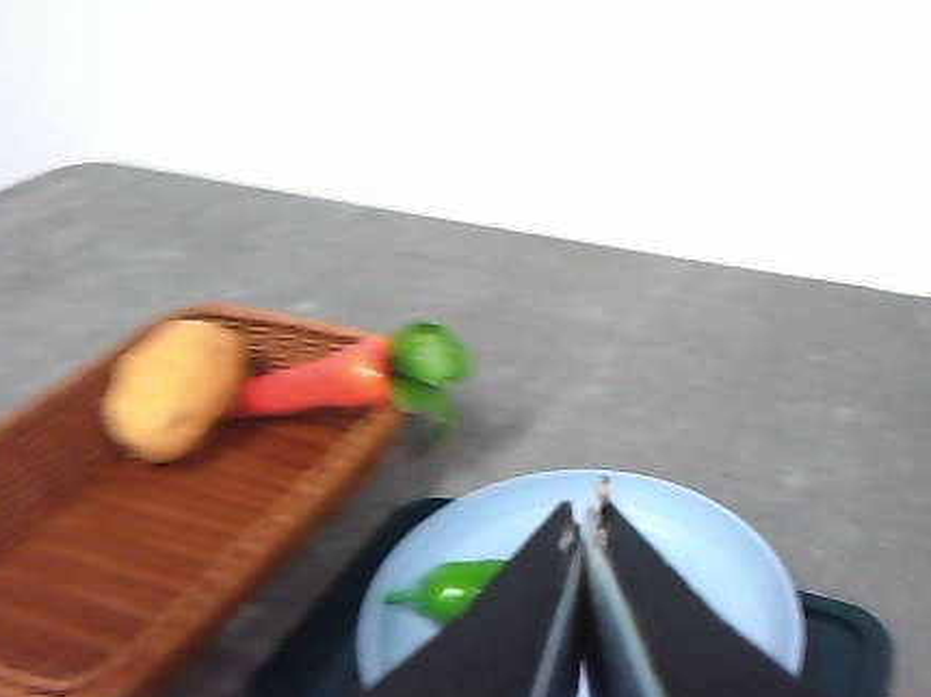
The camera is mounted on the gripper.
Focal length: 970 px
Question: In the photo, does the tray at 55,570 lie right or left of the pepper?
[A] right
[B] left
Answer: B

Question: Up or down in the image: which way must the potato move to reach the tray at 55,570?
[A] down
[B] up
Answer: A

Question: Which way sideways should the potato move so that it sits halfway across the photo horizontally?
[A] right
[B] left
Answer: A

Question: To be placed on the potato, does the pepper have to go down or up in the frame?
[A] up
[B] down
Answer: A

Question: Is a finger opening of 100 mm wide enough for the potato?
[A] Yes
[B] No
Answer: A

